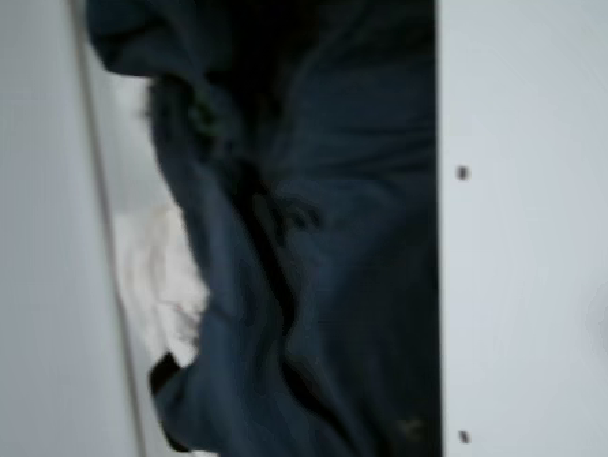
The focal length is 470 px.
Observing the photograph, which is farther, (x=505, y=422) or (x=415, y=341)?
(x=415, y=341)

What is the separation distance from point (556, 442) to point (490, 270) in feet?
0.277

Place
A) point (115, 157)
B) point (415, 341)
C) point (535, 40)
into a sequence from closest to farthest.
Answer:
point (535, 40)
point (415, 341)
point (115, 157)

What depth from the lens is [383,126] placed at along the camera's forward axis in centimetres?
35.5

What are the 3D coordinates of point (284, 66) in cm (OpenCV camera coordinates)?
(-1.8, -15.2, 45.4)

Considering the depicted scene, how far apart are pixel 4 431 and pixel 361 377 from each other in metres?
1.034

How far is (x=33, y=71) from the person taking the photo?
36.28 inches

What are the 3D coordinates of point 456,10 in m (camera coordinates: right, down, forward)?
(0.076, -0.108, 0.240)

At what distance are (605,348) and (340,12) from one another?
294 mm

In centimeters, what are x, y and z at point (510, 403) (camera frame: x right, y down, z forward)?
(10.5, 8.9, 23.6)

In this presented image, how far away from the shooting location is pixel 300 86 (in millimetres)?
410

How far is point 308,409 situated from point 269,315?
10.4 cm

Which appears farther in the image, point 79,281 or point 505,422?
point 79,281

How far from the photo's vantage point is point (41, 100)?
3.094 ft

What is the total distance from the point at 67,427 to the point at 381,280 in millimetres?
1058

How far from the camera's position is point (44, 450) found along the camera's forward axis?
1.112 metres

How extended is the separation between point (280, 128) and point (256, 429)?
12.08 inches

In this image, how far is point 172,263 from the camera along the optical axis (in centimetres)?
110.6

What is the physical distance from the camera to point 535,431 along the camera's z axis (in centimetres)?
22.2

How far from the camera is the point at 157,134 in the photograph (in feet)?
2.581

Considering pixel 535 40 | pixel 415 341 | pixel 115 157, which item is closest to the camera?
pixel 535 40

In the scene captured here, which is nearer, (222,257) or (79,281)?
(222,257)

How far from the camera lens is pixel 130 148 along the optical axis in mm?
1007
